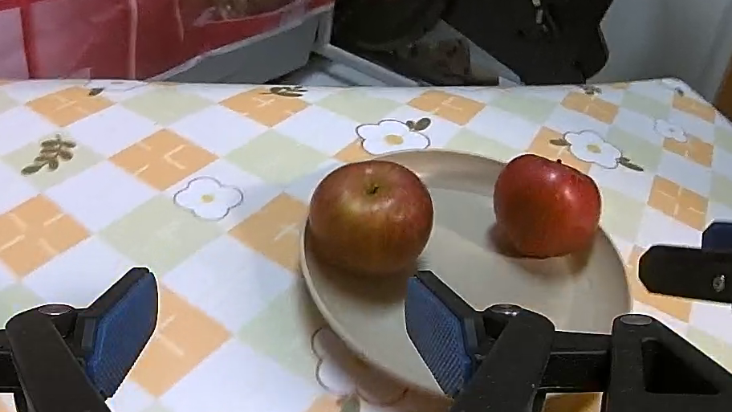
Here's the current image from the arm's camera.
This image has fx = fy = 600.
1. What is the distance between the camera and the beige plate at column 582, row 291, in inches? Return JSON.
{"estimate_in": 12.6}
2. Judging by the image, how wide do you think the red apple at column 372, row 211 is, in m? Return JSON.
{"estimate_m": 0.064}
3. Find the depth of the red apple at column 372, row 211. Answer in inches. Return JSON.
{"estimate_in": 11.7}
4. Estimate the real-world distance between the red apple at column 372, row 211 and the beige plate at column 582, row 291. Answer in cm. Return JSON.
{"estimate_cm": 14.8}
